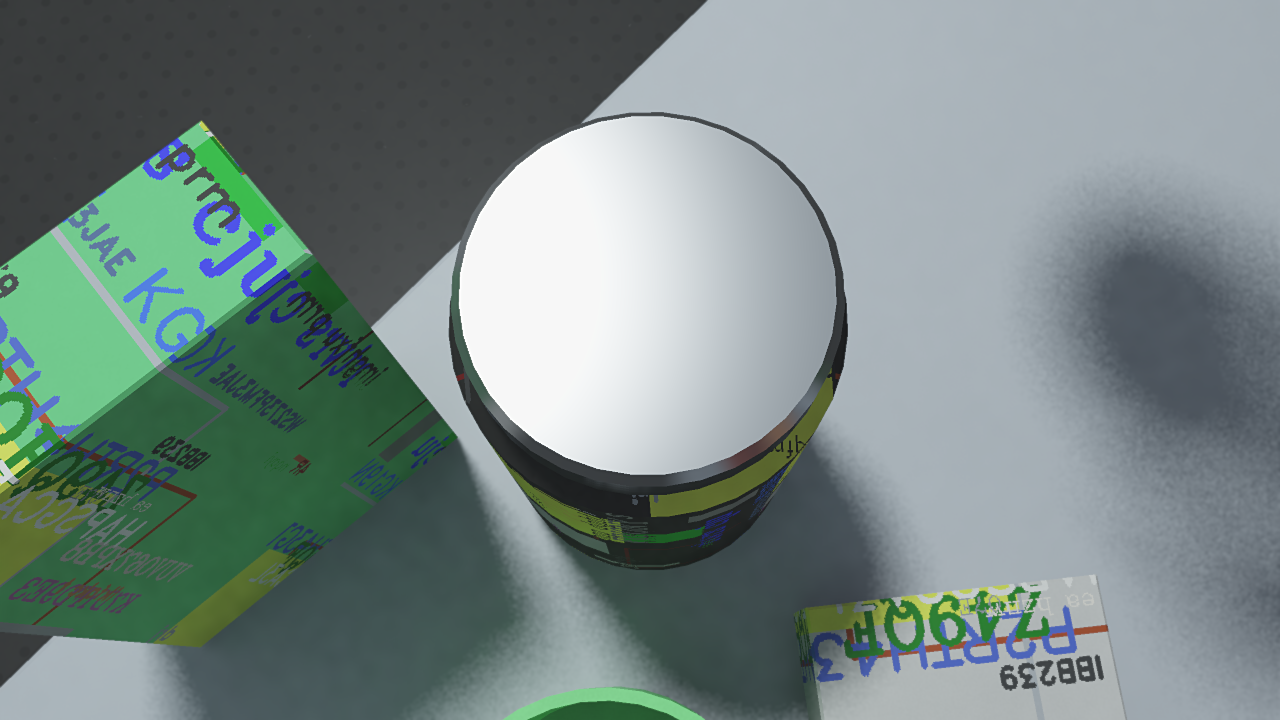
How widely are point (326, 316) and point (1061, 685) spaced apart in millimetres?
223

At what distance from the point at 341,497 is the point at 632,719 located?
0.353ft

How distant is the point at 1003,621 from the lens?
335 mm

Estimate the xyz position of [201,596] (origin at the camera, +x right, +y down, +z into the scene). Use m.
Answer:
(-0.120, 0.065, 0.327)

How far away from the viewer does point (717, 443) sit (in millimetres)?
230

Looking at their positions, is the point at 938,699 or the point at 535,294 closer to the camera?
the point at 535,294

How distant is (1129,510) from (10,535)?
1.015ft

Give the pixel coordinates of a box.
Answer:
(184, 408)

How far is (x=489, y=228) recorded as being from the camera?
0.242 metres

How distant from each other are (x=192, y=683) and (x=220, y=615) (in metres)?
0.027

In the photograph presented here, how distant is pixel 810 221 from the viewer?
24.2 cm

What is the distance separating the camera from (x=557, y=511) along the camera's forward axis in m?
0.281

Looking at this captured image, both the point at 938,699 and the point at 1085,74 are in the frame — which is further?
the point at 1085,74

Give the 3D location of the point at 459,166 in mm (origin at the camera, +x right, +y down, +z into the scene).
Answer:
(-180, -193, 1192)

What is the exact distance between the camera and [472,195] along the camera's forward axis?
1184 millimetres

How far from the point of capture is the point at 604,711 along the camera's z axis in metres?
0.355

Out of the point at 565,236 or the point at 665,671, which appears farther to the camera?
the point at 665,671

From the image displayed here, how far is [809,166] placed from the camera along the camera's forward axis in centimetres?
40.4
